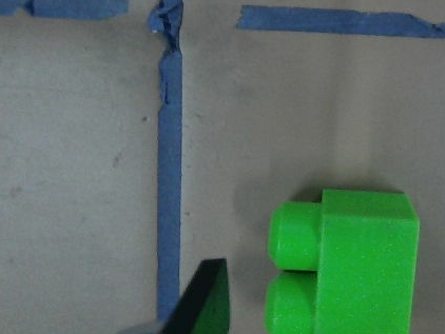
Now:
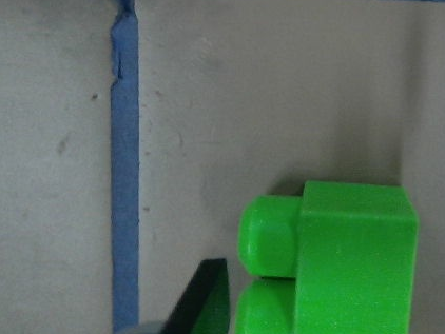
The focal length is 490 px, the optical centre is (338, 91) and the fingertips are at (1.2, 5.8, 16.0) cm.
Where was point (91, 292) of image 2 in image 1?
[139, 285]
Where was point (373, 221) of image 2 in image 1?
[381, 223]
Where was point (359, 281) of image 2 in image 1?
[369, 274]
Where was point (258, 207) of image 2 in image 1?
[285, 211]
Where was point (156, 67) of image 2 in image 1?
[197, 94]
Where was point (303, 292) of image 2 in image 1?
[323, 283]
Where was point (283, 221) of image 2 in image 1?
[305, 223]
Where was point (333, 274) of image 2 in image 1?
[348, 268]
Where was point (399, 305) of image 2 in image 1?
[403, 294]
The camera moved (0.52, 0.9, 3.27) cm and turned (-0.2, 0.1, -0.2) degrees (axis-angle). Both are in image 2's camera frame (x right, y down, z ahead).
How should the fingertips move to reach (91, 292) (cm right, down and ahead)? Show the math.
Same point in image 1: (139, 285)
Lens distortion: small
Corrected for the turn = (139, 285) rotated by (0.2, -0.1, 0.2) degrees = (138, 282)
Disparity in x = 138 - 91 = 47 px
Pixels from centre = 138 - 338 = -200 px
Depth = (focal length * move right - pixels from centre * move ahead) / disparity = (490 * 0.52 - (-200) * 3.27) / 47 = (254.8 - (-654)) / 47 = 908.8 / 47 = 19.3 cm
Right of the camera = (x - centre x) * depth / focal length = (91 - 338) * 19.3 / 490 = -9.7 cm
Down from the camera = (y - centre y) * depth / focal length = (292 - 91) * 19.3 / 490 = 7.9 cm
From the fingertips = (right, down, depth) - fingertips = (-9.7, 7.9, 19.3) - (1.2, 5.8, 16.0) = (-10.9, 2.1, 3.3) cm
If I closed now, would that point be between the fingertips? no
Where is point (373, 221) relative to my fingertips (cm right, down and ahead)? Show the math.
Same point in image 1: (381, 223)
Lens distortion: small
Corrected for the turn = (381, 223) rotated by (0.2, -0.1, 0.2) degrees = (380, 221)
Disparity in x = 380 - 373 = 7 px, too small to triangulate
Estimated depth ~ 15.3 cm
Right of the camera = (x - centre x) * depth / focal length = (373 - 338) * 15.3 / 490 = 1.1 cm
Down from the camera = (y - centre y) * depth / focal length = (221 - 91) * 15.3 / 490 = 4.1 cm
From the fingertips = (right, down, depth) - fingertips = (1.1, 4.1, 15.3) - (1.2, 5.8, 16.0) = (-0.1, -1.7, -0.7) cm
If I closed now, would that point be between the fingertips? maybe
